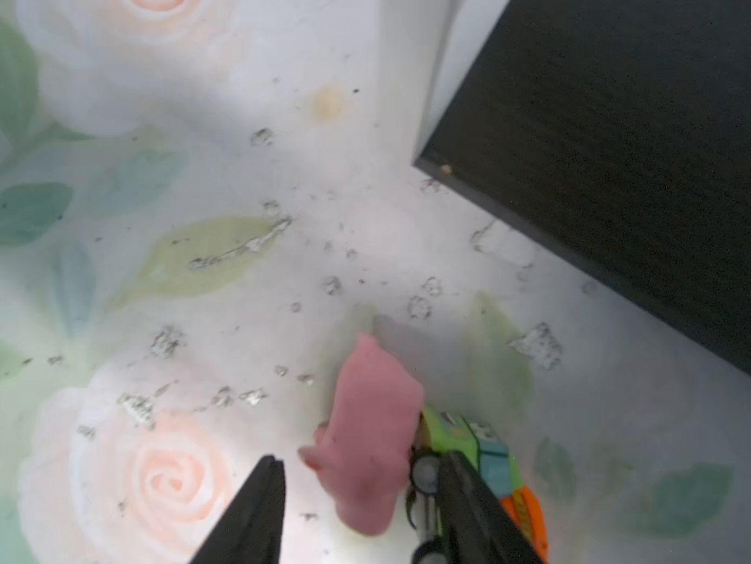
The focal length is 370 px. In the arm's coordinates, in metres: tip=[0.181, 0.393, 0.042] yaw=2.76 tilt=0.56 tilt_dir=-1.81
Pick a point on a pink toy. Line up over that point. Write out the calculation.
Pink toy: pixel (358, 457)
Spot straight below the gripper: (354, 453)
Error right in the picture ≈ 0.000 m
Error up in the picture ≈ -0.001 m
Picture right, in the arm's axes = (cos(yaw), sin(yaw)) = (cos(2.76), sin(2.76)) = (-0.928, 0.372)
Picture up, in the arm's axes = (-sin(yaw), cos(yaw)) = (-0.372, -0.928)
Move = error right · picture right + error up · picture up = 0.000 · (-0.928, 0.372) + (-0.001) · (-0.372, -0.928) = (0.000, 0.001) m
New position = tip + move = (0.181, 0.393) + (0.000, 0.001) = (0.181, 0.394) m
Length of the move = √(0.000² + 0.001²) = 0.001 m
Lined up already (within 0.02 m)? 0.001 < 0.02, so yes
